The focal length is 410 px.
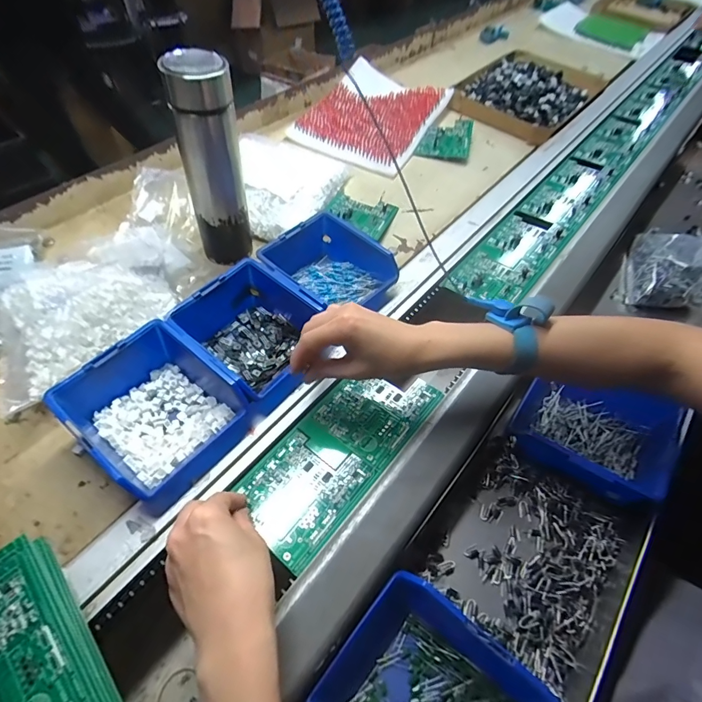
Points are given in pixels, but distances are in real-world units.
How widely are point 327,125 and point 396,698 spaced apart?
79.2 cm

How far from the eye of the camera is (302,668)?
11.08 inches

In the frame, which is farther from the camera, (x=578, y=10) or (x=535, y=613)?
(x=578, y=10)

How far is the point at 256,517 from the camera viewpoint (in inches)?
13.92

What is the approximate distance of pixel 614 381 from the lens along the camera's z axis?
0.355 metres

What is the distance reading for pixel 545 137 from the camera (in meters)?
0.756

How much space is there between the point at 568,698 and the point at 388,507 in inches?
7.42

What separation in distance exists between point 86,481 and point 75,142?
6.165ft

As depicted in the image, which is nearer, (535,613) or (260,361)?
(535,613)

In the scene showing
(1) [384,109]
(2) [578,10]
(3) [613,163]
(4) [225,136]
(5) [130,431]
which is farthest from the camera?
(2) [578,10]

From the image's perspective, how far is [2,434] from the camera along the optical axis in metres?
0.387

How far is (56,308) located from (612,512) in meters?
0.596

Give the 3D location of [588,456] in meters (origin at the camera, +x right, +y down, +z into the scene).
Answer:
(0.243, 0.108, 0.418)

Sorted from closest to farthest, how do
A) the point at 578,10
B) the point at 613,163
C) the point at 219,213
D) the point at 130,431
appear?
the point at 130,431 < the point at 219,213 < the point at 613,163 < the point at 578,10

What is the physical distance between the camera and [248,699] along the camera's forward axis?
0.222 metres

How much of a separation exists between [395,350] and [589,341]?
6.42 inches

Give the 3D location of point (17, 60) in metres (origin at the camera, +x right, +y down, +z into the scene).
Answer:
(-1.189, -1.037, 1.460)

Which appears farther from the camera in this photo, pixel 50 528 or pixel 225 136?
pixel 225 136

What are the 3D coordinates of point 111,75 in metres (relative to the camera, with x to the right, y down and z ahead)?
(-1.216, -1.396, 2.074)

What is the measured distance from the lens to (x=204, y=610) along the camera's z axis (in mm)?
249

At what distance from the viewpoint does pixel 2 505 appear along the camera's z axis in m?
0.352

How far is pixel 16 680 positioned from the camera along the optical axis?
0.250 metres

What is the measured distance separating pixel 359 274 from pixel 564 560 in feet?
1.209
